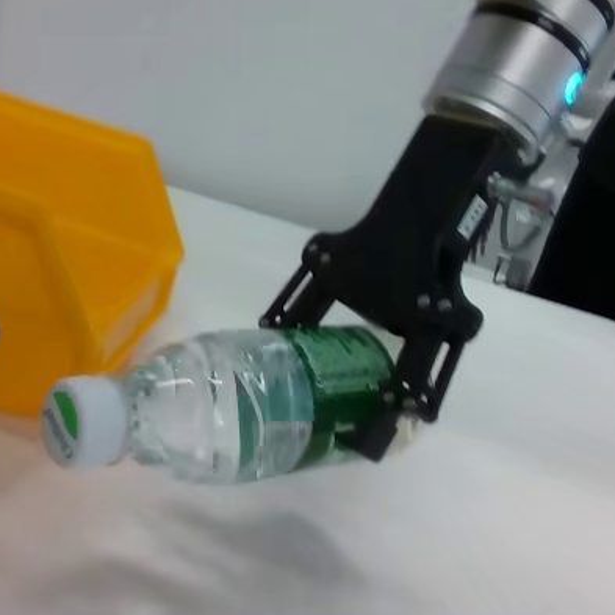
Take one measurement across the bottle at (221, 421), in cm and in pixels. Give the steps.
True size ~ 5.5 cm
Opposite edges: (219, 332), (223, 483)
Size in pixels = sqrt((223 - 219)**2 + (483 - 332)**2) = 151 px
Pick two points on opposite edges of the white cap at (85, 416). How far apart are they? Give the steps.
True size ~ 3.0 cm
Opposite edges: (85, 377), (85, 467)
Size in pixels = 467 - 377 = 90 px
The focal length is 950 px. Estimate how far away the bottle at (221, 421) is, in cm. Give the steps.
Distance = focal length * true size / size in pixels = 950 * 5.5 / 151 = 34.6 cm
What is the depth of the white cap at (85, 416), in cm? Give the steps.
Distance = focal length * true size / size in pixels = 950 * 3.0 / 90 = 31.7 cm
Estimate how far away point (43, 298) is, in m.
0.436
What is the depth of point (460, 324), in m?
0.389
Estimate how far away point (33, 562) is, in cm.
38.4
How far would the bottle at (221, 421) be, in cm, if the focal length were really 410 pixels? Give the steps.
Distance = focal length * true size / size in pixels = 410 * 5.5 / 151 = 14.9 cm
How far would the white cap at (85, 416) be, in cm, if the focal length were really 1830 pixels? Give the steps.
Distance = focal length * true size / size in pixels = 1830 * 3.0 / 90 = 61.0 cm
